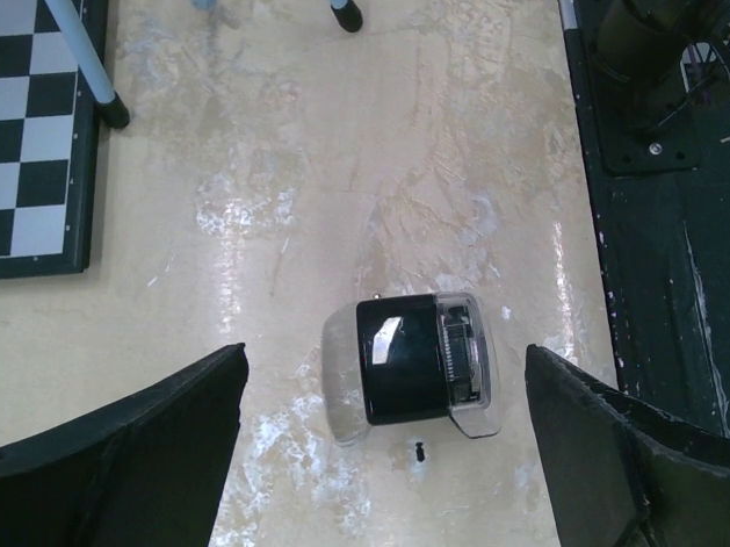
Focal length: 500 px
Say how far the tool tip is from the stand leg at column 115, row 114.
34.6 centimetres
